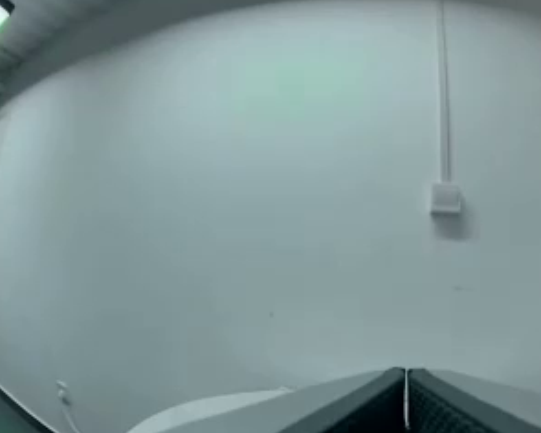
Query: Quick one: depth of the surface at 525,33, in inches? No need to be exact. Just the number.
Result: 26
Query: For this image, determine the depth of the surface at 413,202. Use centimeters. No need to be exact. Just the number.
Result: 74
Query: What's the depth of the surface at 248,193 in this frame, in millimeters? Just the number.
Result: 963
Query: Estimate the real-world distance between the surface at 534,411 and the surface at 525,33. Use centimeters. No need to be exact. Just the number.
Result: 130
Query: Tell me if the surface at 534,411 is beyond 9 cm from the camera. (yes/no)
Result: No
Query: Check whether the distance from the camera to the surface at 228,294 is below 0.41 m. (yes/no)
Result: No
